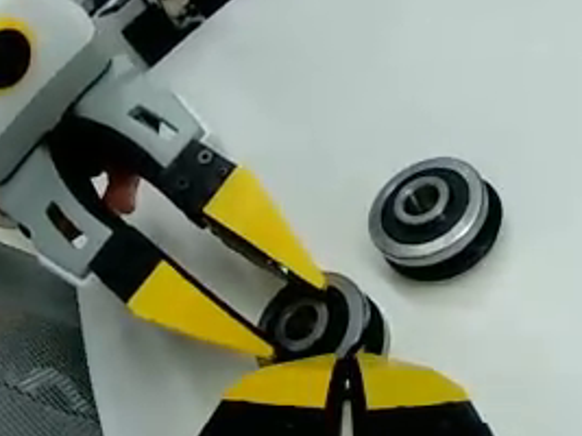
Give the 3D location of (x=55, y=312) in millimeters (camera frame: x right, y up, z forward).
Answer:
(-172, -75, 303)

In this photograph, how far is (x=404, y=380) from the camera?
0.322 ft

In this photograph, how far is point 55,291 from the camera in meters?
0.32

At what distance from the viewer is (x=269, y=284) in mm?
195

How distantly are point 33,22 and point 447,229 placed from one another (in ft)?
0.48

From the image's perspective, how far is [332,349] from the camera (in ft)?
0.44

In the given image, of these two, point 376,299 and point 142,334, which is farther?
point 142,334

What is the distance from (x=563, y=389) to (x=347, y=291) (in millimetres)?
70

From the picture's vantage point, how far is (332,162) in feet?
0.73

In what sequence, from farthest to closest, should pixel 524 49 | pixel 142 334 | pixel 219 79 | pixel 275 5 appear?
pixel 275 5
pixel 219 79
pixel 142 334
pixel 524 49

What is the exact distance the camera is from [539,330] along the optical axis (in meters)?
0.12

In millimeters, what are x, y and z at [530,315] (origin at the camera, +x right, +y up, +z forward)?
(69, -31, 121)

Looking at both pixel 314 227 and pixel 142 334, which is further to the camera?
pixel 142 334

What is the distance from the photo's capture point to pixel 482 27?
219 millimetres

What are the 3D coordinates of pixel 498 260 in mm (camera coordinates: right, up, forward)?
(66, -16, 138)

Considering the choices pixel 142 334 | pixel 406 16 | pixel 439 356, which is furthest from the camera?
pixel 406 16

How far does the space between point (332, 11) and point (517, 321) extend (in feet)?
1.00

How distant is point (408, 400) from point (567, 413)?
0.157 ft

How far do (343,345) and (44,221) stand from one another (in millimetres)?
110

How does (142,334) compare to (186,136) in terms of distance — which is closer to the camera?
(186,136)

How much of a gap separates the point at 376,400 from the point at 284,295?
0.07 meters

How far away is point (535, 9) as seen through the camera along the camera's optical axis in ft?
0.66

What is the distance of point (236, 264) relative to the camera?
0.21m
